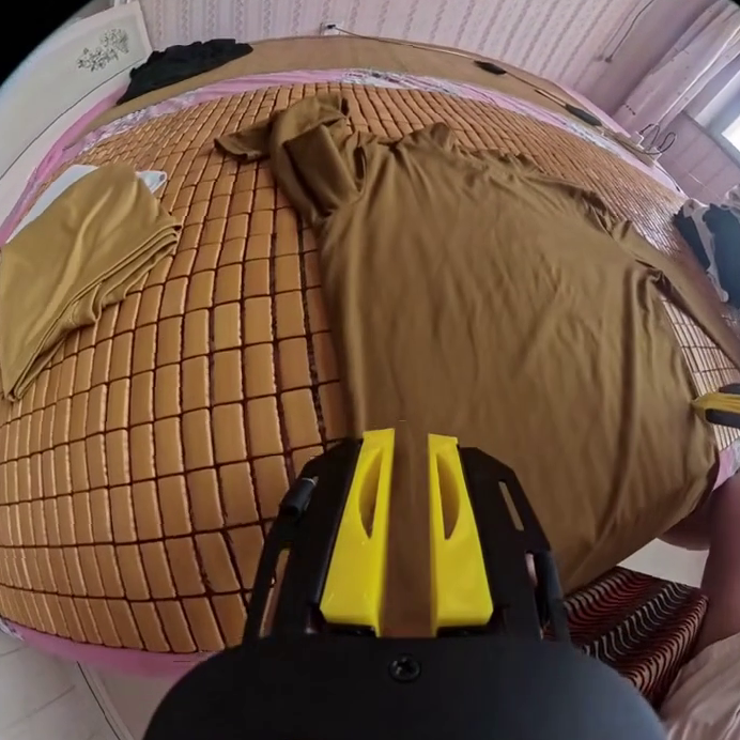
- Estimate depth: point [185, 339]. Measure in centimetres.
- Depth: 19.7 cm.
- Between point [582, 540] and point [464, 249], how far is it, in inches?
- Somewhere around 10.3 in.
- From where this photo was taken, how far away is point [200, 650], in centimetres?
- The depth is 11.7 cm.
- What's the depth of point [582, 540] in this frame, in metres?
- 0.160 m from the camera.
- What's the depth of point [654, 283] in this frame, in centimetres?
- I'd estimate 29.8 cm.
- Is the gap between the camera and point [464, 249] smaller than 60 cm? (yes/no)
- Yes.
